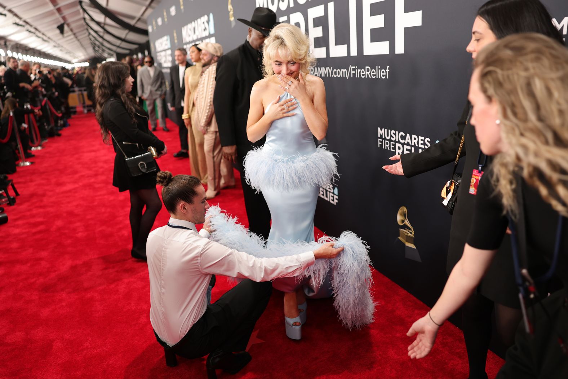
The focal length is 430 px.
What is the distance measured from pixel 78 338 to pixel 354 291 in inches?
72.0

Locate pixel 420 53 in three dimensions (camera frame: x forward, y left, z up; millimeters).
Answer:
(2475, -781, 778)

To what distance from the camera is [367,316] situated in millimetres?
2635

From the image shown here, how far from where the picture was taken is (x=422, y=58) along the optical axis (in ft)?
8.09

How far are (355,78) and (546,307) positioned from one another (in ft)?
7.73

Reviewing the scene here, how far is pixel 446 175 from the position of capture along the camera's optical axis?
8.20 ft

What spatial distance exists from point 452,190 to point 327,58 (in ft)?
6.43

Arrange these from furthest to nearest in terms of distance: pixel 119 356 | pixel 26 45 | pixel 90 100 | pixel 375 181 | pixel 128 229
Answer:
pixel 26 45 → pixel 90 100 → pixel 128 229 → pixel 375 181 → pixel 119 356

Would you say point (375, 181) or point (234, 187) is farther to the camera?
point (234, 187)

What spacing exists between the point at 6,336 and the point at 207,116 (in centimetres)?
304

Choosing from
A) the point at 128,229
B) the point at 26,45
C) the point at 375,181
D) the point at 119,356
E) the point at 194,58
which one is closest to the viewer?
the point at 119,356

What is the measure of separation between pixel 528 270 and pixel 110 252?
12.6 feet

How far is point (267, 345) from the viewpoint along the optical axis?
103 inches

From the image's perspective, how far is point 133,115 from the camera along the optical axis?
11.2 ft

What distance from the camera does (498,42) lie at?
96 cm

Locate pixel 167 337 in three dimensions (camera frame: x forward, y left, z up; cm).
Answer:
(218, 59, -75)

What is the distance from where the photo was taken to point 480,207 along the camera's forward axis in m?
1.15

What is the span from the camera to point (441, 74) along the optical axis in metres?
2.35

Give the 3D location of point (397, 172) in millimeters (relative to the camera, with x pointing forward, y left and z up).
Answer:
(2297, -604, 90)

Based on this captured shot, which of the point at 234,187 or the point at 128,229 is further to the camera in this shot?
the point at 234,187

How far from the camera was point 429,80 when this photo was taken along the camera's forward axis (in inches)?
96.3

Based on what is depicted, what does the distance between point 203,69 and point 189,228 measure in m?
3.40
